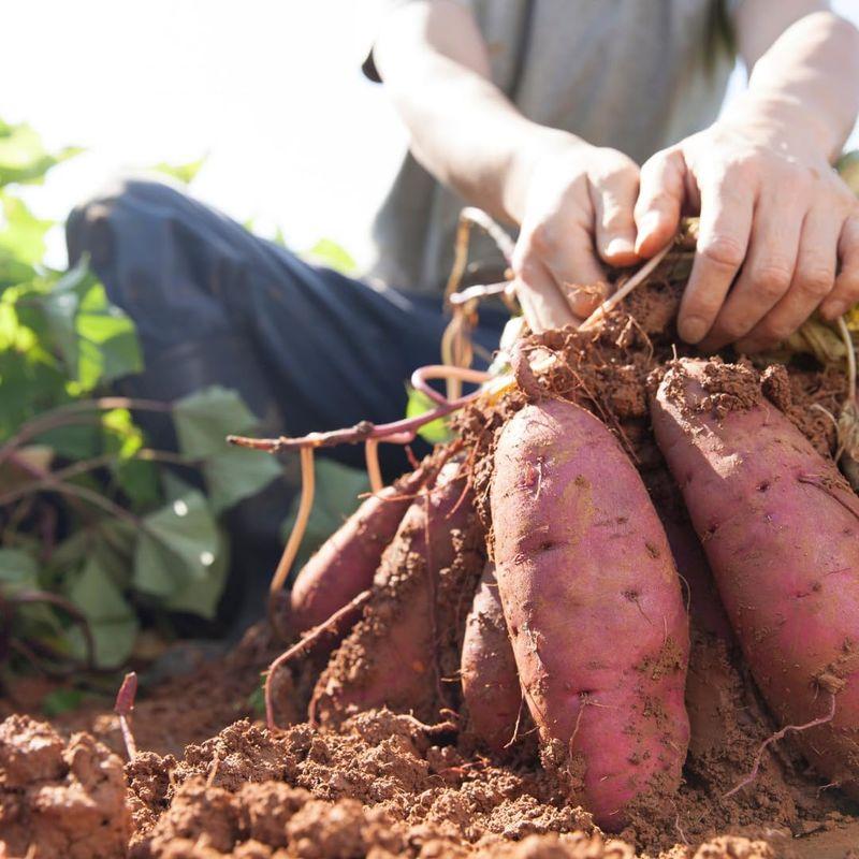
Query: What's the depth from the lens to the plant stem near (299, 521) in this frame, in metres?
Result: Roughly 0.719 m.
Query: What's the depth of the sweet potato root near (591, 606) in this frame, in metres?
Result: Roughly 0.576 m.
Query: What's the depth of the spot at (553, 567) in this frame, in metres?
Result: Roughly 0.582 m.
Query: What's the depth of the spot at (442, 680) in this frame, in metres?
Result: Roughly 0.639 m.
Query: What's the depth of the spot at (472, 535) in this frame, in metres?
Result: Roughly 0.651 m.
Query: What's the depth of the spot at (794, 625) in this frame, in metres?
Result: Roughly 0.579 m.
